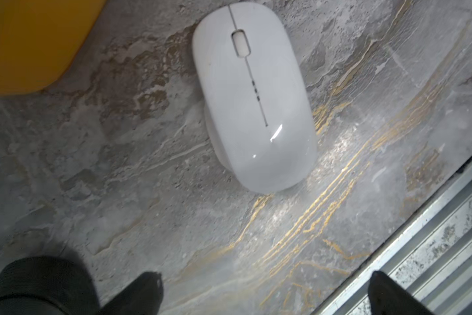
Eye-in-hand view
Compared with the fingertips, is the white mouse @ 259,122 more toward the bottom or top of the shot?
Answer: top
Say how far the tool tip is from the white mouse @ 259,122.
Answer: 0.082 metres
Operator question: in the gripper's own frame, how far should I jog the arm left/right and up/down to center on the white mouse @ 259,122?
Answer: left: 0.004 metres, up: 0.048 metres
